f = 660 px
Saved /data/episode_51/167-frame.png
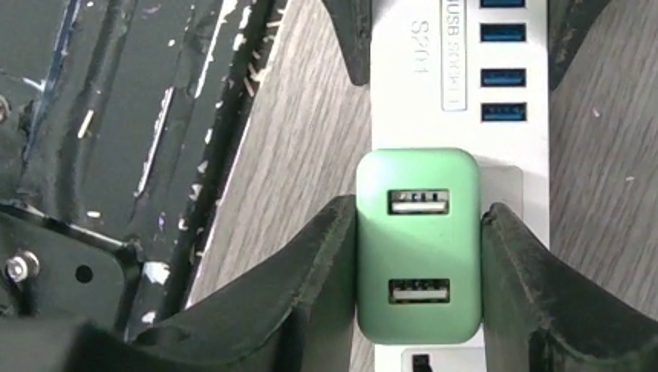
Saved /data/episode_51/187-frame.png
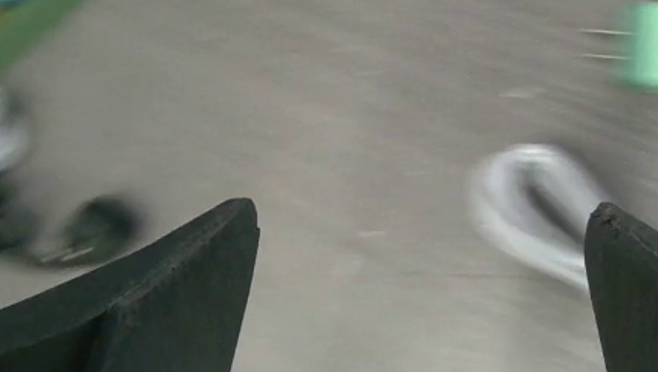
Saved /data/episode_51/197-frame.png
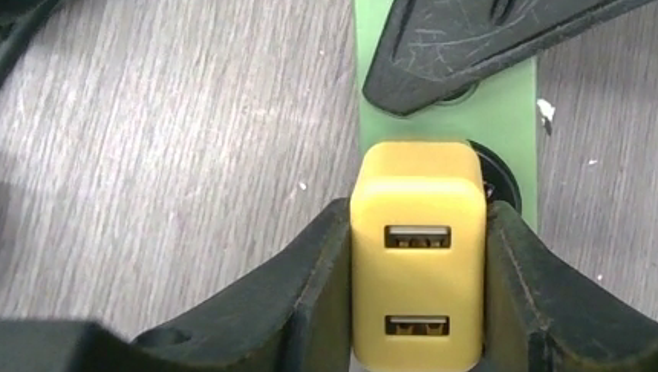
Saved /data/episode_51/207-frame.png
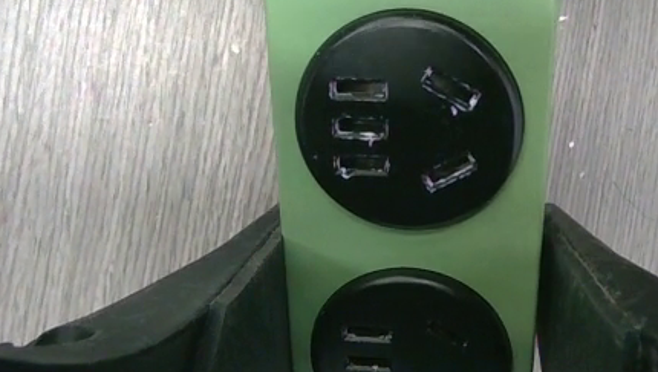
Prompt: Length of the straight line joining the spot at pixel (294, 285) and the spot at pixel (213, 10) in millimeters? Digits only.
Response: 117

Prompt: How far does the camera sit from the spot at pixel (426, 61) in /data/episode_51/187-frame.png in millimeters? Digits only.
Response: 362

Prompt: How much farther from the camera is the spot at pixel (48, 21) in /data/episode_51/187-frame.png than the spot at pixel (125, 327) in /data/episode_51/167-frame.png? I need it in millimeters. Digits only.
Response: 222

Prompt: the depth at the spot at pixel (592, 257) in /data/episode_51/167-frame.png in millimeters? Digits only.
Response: 204

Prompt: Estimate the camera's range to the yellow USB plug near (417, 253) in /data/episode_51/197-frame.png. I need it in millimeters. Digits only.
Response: 123

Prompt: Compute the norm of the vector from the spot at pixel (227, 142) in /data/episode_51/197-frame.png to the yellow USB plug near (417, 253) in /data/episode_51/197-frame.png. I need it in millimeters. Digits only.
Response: 130

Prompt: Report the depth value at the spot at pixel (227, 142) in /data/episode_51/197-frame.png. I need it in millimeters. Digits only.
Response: 239

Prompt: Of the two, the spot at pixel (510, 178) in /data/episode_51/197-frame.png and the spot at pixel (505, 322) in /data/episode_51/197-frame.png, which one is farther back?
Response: spot at pixel (510, 178) in /data/episode_51/197-frame.png

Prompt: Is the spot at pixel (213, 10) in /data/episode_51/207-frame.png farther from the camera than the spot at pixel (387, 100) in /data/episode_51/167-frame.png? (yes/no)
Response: yes

